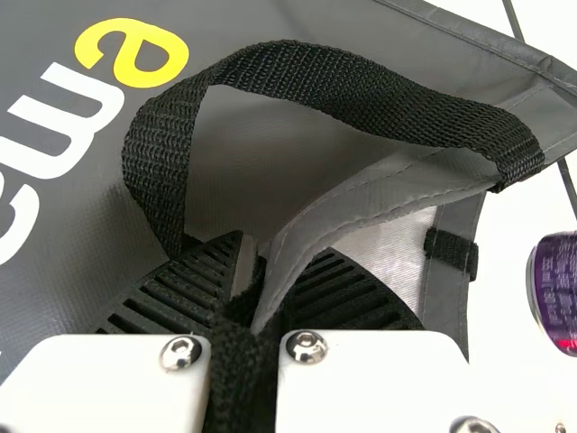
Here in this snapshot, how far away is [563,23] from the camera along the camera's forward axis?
1.663 ft

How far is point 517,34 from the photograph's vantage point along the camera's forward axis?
0.474 meters

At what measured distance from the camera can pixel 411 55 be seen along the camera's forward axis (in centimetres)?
32.9

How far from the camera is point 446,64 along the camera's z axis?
331 mm

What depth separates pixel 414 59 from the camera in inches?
12.89

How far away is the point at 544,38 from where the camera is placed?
0.489m

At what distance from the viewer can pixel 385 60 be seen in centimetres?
32.3

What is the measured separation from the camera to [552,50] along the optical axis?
19.26 inches
